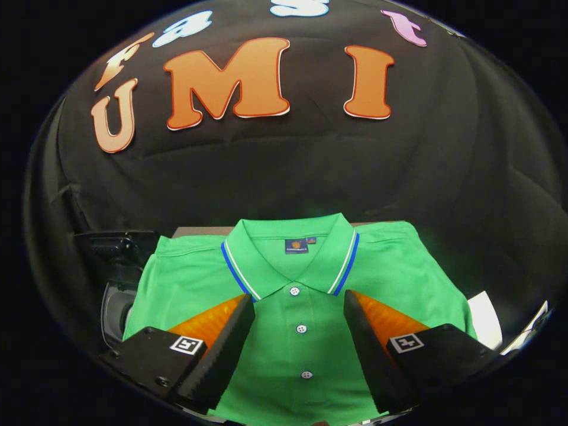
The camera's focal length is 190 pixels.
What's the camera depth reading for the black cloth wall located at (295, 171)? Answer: Around 0.580 m.
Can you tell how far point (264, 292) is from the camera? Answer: Around 0.163 m.
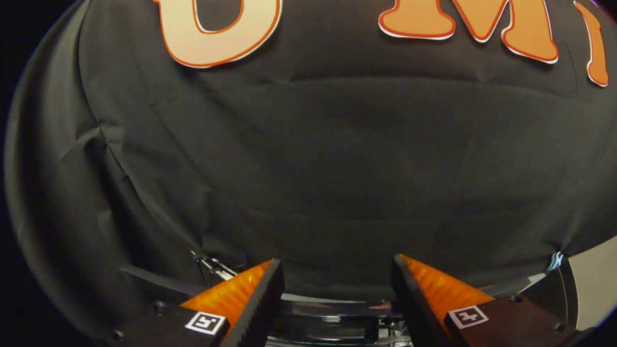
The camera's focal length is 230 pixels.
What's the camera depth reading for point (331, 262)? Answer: Around 0.616 m.
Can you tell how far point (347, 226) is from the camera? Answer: Around 0.514 m.
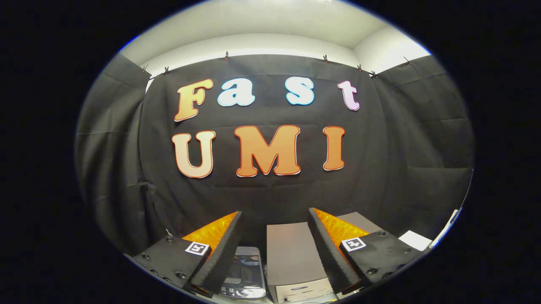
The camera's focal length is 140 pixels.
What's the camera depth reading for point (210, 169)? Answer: Around 0.730 m.
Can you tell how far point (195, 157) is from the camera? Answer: Around 0.727 m.
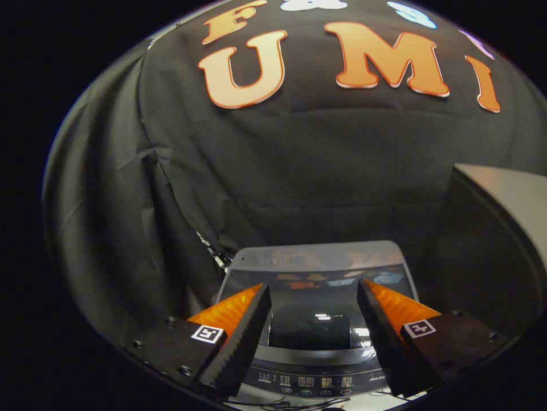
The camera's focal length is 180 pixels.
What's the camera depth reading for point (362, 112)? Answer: Around 0.398 m.
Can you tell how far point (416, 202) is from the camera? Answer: Around 0.476 m.
